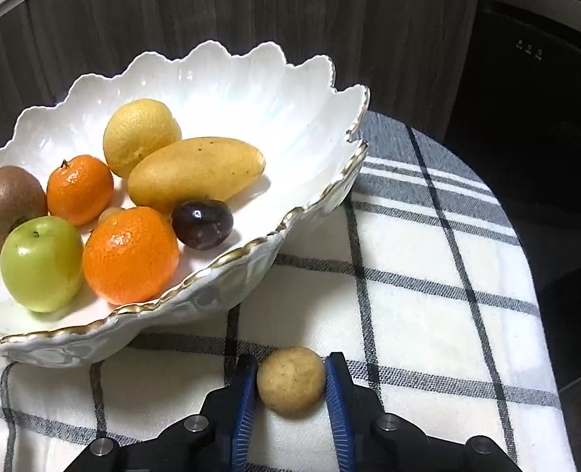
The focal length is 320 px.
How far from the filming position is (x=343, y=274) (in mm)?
159

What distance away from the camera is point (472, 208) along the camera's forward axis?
198mm

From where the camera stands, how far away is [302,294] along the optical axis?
15.1 centimetres

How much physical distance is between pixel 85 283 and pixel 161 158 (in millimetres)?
77

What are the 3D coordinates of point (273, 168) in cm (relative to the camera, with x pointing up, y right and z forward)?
(4.2, -1.0, 19.7)

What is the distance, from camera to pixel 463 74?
1.811 feet

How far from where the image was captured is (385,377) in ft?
0.40

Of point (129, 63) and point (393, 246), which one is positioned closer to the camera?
point (393, 246)

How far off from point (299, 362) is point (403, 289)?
0.07 metres

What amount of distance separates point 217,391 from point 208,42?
0.28m

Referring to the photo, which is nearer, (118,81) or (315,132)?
(315,132)

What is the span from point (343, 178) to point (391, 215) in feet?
0.32

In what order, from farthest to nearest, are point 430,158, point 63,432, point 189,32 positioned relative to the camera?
1. point 189,32
2. point 430,158
3. point 63,432

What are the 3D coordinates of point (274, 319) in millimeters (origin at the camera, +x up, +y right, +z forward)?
(-38, -7, 142)

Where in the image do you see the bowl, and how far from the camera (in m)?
[234, 95], 0.240 m

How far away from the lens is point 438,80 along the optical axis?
1.996 feet

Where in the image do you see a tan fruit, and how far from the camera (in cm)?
[291,381], 10.1 cm

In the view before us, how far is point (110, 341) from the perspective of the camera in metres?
0.08

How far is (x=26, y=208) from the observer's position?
0.452 ft

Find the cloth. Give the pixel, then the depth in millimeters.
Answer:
(415, 286), 154 millimeters
